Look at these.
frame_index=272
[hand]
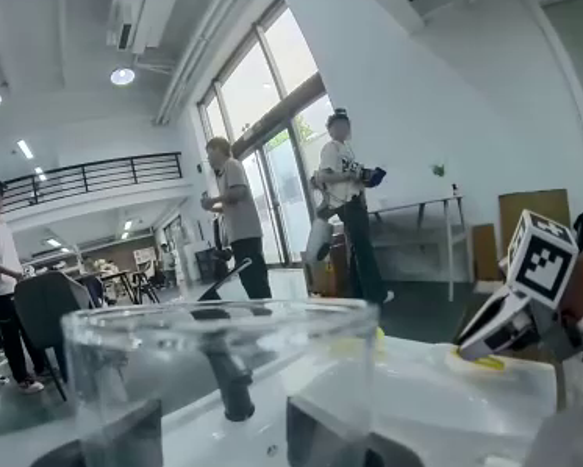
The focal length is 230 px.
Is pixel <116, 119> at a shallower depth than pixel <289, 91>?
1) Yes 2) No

2)

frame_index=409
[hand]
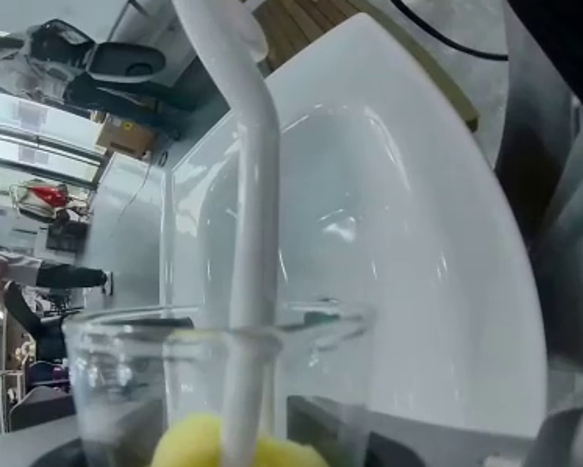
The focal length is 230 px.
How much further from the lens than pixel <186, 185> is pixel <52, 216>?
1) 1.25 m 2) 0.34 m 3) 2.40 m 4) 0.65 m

3)

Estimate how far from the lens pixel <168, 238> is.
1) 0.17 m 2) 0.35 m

2)

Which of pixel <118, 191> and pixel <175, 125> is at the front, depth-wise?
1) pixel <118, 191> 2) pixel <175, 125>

2)

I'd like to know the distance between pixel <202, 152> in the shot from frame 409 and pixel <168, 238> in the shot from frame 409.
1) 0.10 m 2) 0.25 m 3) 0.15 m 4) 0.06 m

3)

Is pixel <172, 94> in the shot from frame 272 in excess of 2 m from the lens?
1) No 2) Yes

2)

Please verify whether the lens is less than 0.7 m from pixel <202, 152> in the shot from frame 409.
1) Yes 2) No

1)

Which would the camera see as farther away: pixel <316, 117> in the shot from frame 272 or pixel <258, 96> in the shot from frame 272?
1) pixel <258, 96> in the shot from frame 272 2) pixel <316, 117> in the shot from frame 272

1)

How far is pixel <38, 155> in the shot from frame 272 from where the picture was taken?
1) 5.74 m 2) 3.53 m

2)

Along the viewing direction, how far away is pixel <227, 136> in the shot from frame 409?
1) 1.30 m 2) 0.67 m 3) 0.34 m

3)

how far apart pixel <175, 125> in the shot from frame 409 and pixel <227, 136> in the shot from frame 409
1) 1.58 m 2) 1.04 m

1)

